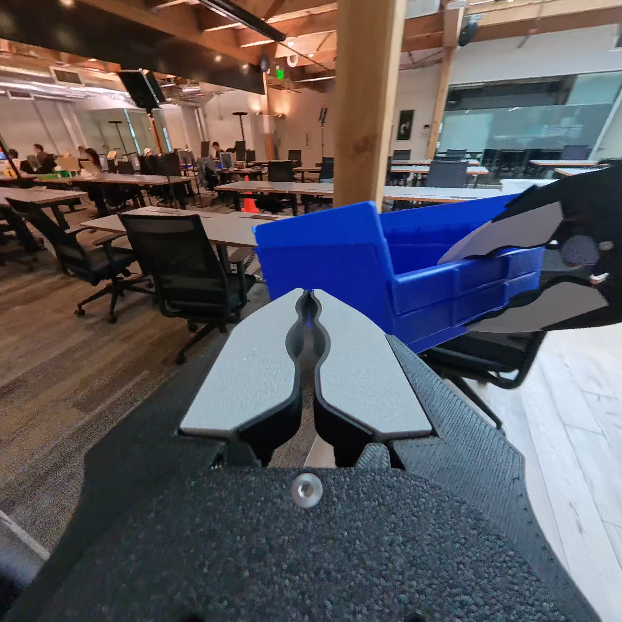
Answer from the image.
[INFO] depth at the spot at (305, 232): 0.2 meters
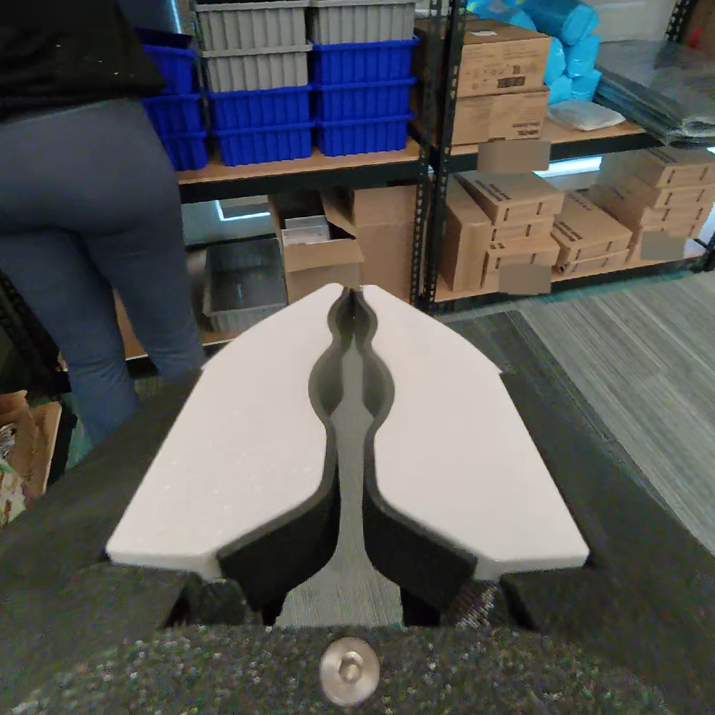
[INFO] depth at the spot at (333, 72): 1.2 meters
